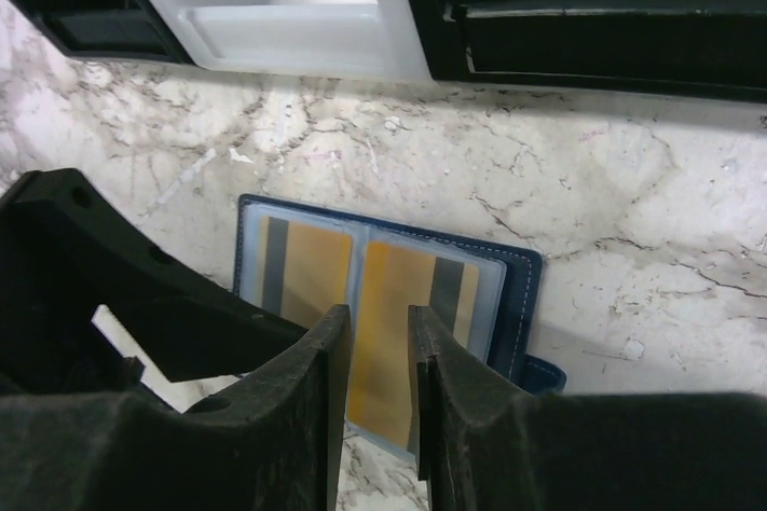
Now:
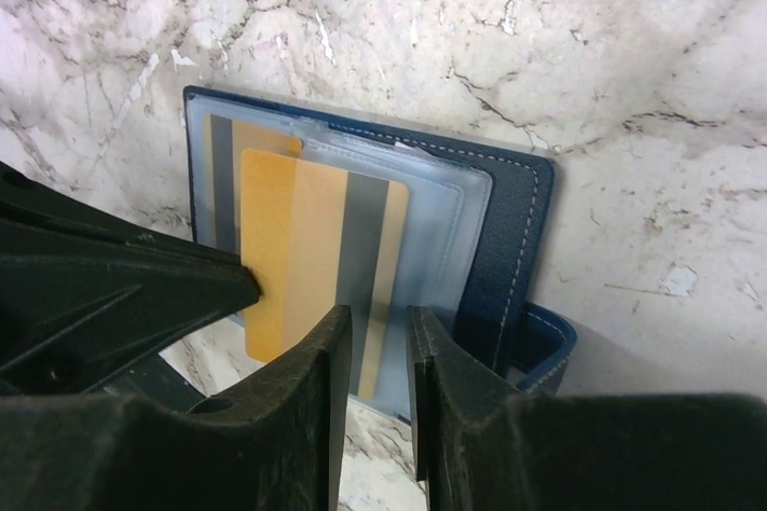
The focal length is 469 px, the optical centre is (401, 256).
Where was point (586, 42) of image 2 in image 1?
[569, 188]
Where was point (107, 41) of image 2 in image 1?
[164, 132]
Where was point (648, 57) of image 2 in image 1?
[610, 203]
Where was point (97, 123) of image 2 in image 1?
[140, 197]
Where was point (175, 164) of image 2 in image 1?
[219, 239]
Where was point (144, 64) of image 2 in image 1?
[199, 155]
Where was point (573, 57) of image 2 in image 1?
[561, 196]
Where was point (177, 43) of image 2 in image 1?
[236, 144]
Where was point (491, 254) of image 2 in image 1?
[500, 327]
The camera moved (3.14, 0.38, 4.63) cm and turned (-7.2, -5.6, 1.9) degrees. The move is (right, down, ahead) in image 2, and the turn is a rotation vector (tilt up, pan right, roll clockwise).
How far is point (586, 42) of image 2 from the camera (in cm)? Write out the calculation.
Match in image 1: (569, 188)
Lens distortion: small
With the camera's turn undone = (569, 188) rotated by (7.2, 5.6, -1.9) degrees = (625, 115)
Parallax in y = 115 - 42 = 73 px
Pixels from centre = 115 - 256 = -141 px
Depth = (focal length * move down - pixels from centre * move ahead) / parallax = (469 * 0.38 - (-141) * 4.63) / 73 = (178.22 - (-652.83)) / 73 = 831.05 / 73 = 11.4 cm
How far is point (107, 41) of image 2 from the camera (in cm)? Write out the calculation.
Match in image 1: (164, 132)
Lens distortion: small
With the camera's turn undone = (164, 132) rotated by (7.2, 5.6, -1.9) degrees = (206, 81)
Parallax in x = 206 - 107 = 99 px
Pixels from centre = 206 - 401 = -195 px
Depth = (focal length * move right - pixels from centre * move ahead) / parallax = (469 * 3.14 - (-195) * 4.63) / 99 = (1472.66 - (-902.85)) / 99 = 2375.51 / 99 = 24.0 cm
